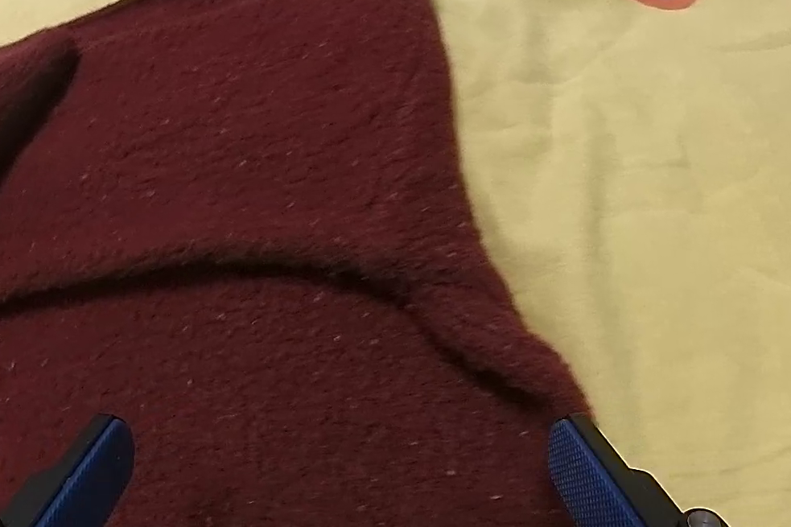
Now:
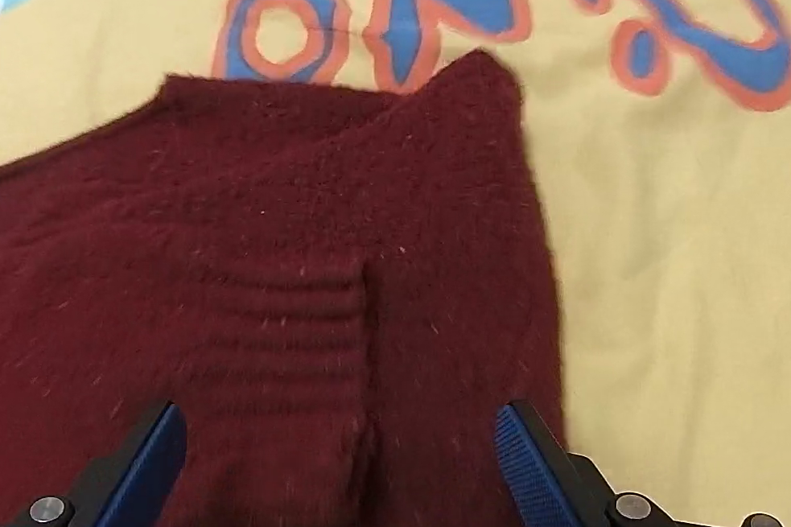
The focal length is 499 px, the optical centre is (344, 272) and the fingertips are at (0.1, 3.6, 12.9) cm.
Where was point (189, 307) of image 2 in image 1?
[142, 98]
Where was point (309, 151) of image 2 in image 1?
[259, 0]
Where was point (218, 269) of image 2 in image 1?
[172, 71]
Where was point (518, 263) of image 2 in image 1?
[416, 55]
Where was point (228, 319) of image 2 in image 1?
[174, 99]
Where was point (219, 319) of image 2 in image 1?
[167, 101]
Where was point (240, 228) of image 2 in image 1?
[195, 45]
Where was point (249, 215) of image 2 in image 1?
[204, 37]
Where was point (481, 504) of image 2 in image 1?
[378, 206]
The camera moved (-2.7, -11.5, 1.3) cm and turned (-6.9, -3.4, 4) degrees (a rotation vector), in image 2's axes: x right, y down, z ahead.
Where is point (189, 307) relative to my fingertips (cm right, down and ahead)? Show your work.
Match in image 1: (142, 98)
Lens distortion: too large to triangulate
Depth by eye ≈ 19.5 cm
Right of the camera ≈ -6.3 cm
Down from the camera ≈ 1.4 cm
From the fingertips = (right, down, depth) − fingertips = (-6.3, 1.4, 19.5) − (0.1, 3.6, 12.9) = (-6.4, -2.2, 6.6) cm
Between the fingers? no
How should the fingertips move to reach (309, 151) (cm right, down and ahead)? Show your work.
Match in image 1: (259, 0)
Lens distortion: too large to triangulate
Depth by eye ≈ 19.9 cm
Right of the camera = (x − centre x) × depth ÷ focal length = (309 − 344) × 19.9 ÷ 499 = -1.4 cm
Down from the camera = (y − centre y) × depth ÷ focal length = (151 − 272) × 19.9 ÷ 499 = -4.8 cm
From the fingertips = (right, down, depth) − fingertips = (-1.4, -4.8, 19.9) − (0.1, 3.6, 12.9) = (-1.5, -8.4, 7.0) cm
Between the fingers? no
